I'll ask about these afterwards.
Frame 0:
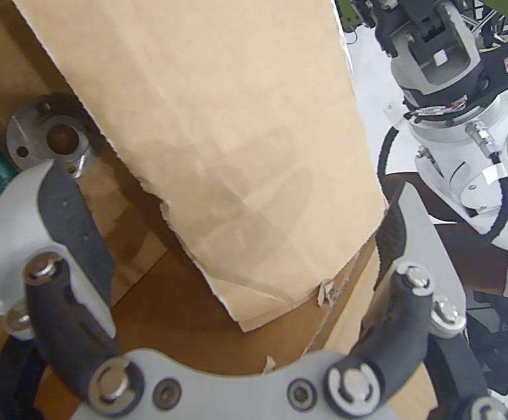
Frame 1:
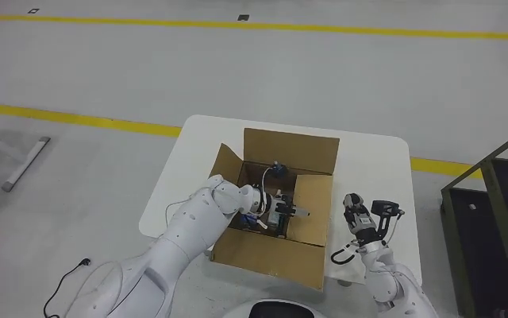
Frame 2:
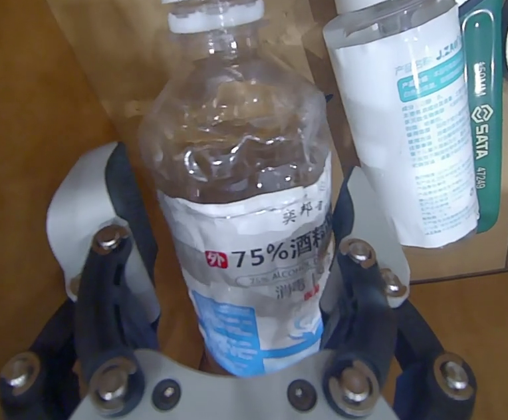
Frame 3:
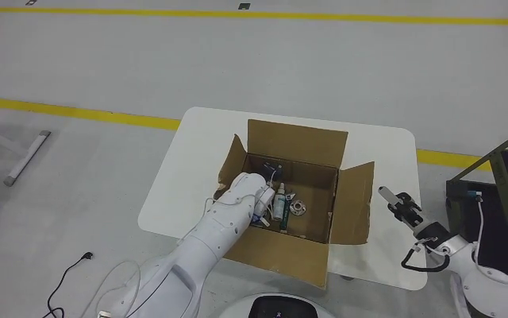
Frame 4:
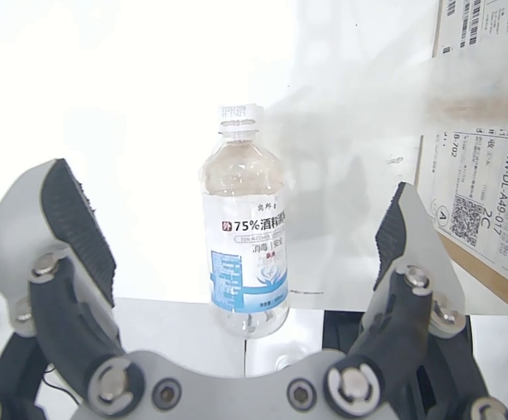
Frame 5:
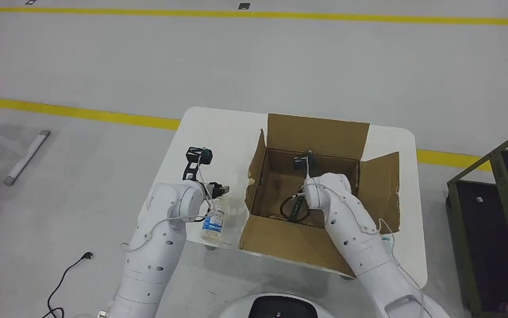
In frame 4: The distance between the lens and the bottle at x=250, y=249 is 22 cm.
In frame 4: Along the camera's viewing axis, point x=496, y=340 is 68 cm out.
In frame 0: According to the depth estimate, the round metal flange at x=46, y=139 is 18 cm from the camera.
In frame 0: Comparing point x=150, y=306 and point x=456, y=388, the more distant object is point x=150, y=306.
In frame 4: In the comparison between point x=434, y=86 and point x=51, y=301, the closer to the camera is point x=51, y=301.
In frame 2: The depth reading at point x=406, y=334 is 8 cm.
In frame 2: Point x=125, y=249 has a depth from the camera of 9 cm.
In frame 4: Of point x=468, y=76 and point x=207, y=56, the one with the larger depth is point x=207, y=56.
